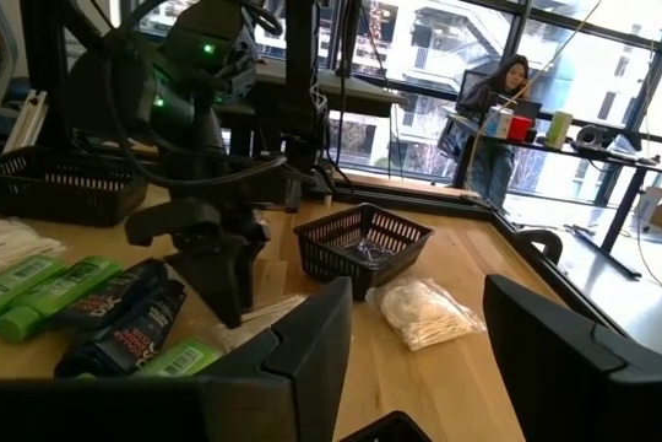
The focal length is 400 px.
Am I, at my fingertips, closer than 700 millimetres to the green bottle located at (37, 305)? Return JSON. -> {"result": true}
